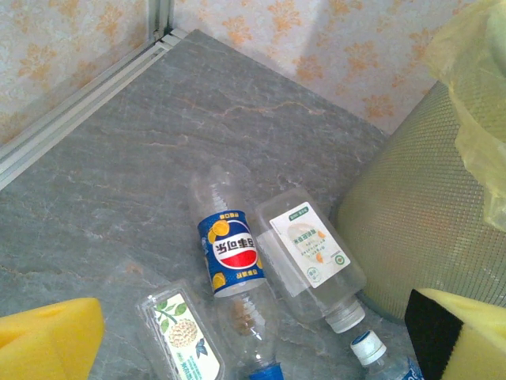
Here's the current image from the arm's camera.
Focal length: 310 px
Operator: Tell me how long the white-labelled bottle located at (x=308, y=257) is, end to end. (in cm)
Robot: 16.2 centimetres
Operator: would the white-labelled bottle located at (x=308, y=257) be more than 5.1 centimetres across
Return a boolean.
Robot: true
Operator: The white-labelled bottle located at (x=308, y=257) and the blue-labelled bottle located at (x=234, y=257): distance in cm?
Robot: 8.6 centimetres
